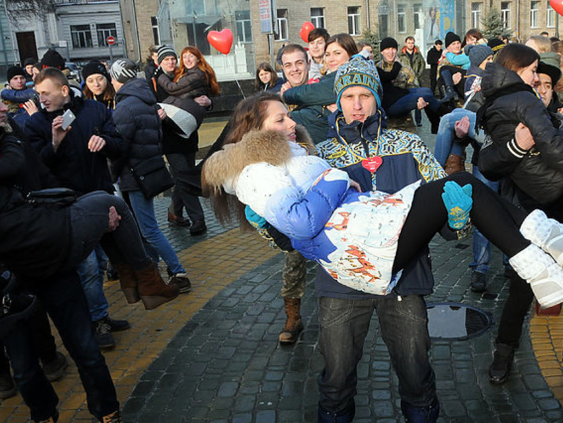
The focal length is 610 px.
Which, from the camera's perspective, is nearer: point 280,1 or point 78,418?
point 78,418

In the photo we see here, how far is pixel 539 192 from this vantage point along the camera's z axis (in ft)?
11.4

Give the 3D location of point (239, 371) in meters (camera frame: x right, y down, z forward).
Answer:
(-0.30, 1.13, 4.32)

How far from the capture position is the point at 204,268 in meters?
6.52

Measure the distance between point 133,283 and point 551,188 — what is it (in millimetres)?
2561

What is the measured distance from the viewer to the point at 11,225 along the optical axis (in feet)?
10.4

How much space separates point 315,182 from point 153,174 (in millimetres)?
3470

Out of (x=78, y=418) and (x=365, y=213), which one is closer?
(x=365, y=213)

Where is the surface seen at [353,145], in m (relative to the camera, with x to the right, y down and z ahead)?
(0.36, -0.33, 3.05)

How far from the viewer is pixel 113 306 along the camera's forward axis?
18.7 feet

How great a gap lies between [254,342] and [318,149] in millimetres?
2089

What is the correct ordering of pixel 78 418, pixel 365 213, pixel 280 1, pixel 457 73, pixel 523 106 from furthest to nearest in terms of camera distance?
pixel 280 1, pixel 457 73, pixel 78 418, pixel 523 106, pixel 365 213

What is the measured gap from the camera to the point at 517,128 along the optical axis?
3.34 m

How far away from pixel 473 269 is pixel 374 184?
3.08 meters

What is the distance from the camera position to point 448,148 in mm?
5855

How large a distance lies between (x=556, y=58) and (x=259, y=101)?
9.47 feet

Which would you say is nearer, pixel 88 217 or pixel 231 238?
pixel 88 217

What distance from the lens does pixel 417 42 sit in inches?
1034

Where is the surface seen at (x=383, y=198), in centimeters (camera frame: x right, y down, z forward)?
(45, -6, 271)

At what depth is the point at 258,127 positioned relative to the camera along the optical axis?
3.08 meters

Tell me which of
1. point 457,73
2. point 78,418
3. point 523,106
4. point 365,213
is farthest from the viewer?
point 457,73

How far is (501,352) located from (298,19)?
40349mm

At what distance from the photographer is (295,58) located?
18.5ft
